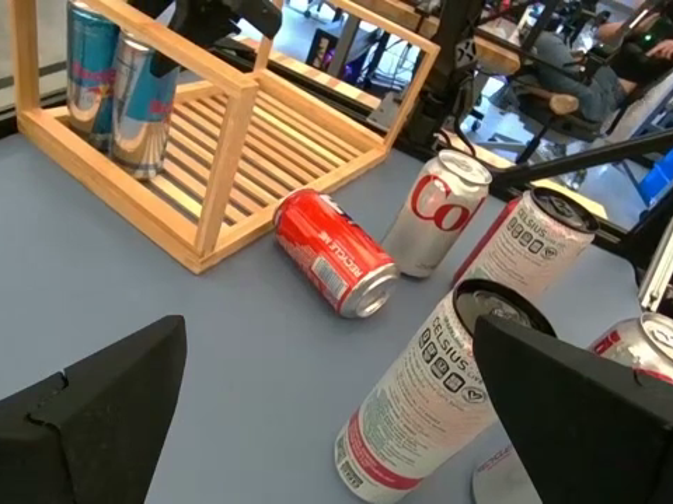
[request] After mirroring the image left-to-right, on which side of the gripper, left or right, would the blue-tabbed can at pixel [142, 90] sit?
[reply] Right.
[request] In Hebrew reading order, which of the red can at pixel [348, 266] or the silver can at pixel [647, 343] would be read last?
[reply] The red can.
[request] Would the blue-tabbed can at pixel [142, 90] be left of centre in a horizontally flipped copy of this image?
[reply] No.
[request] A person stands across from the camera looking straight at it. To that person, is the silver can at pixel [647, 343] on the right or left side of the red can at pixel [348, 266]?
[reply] Left.
